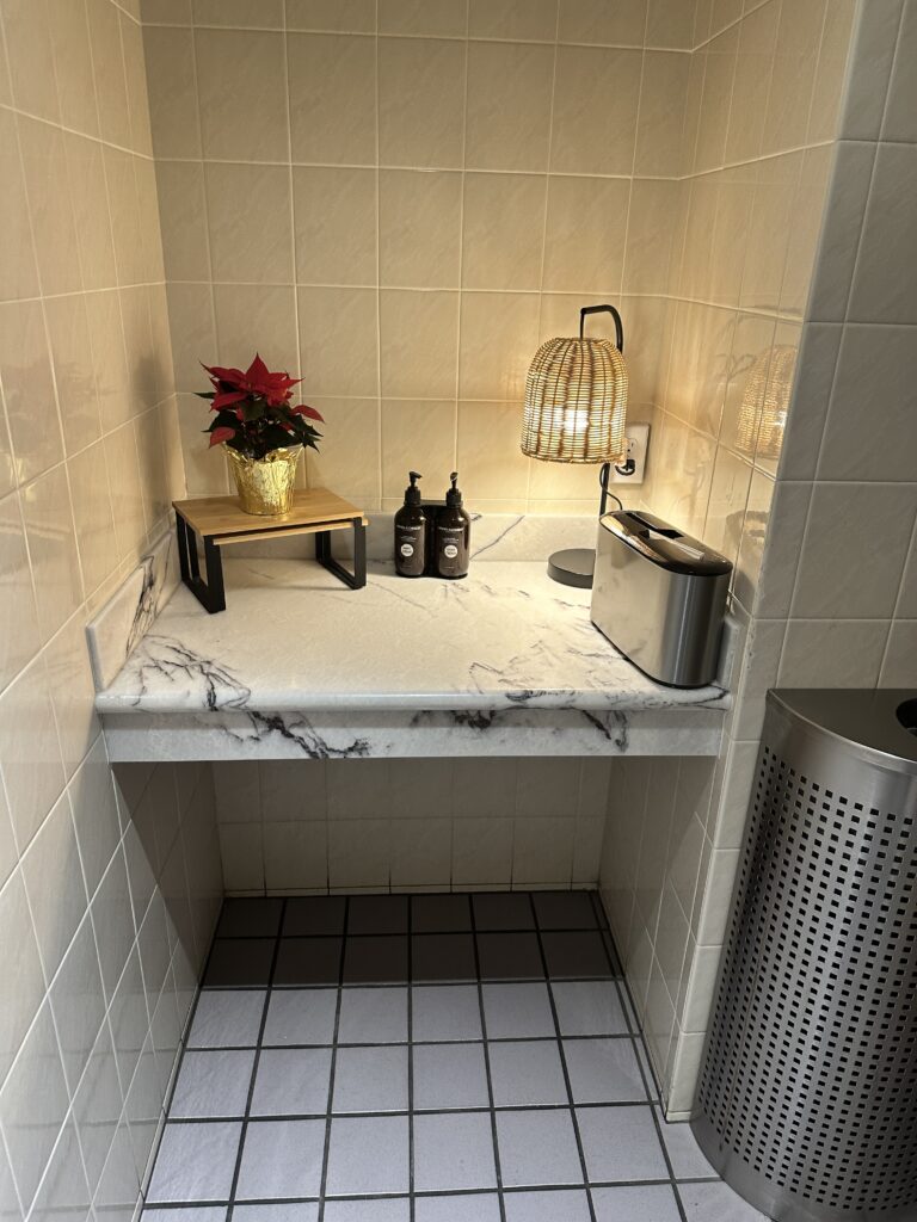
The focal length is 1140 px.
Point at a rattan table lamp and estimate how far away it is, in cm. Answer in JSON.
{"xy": [578, 418], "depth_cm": 183.1}
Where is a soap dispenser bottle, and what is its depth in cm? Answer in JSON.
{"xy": [453, 536], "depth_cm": 194.2}
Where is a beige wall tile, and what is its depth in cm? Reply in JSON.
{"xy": [51, 549], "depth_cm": 141.9}
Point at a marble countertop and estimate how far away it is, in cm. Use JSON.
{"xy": [386, 646], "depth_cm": 171.7}
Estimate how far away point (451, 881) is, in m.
2.30
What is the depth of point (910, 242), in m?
1.38
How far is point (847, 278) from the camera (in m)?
1.39
